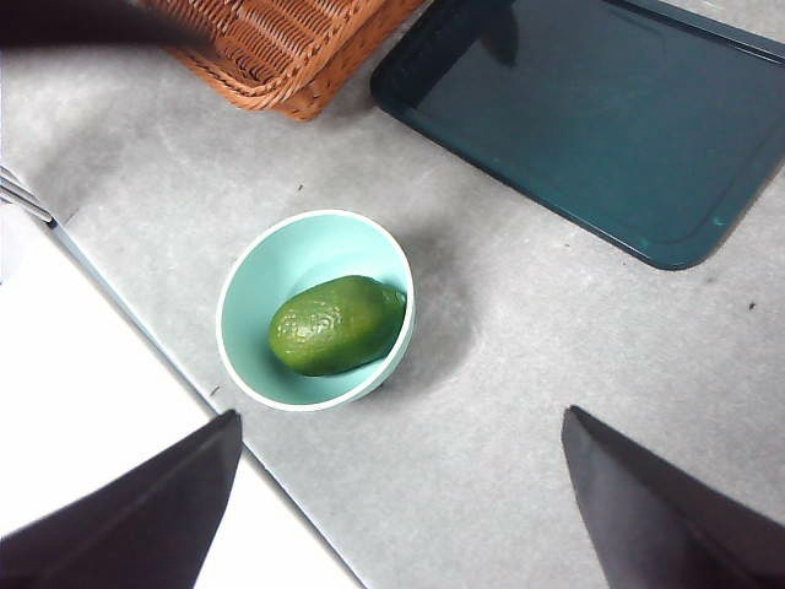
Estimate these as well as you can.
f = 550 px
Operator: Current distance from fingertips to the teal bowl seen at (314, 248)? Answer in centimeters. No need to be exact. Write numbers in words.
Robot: Twenty-five centimetres
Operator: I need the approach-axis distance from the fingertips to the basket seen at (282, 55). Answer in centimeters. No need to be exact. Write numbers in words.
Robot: Thirty-nine centimetres
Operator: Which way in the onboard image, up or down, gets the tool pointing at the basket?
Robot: Up
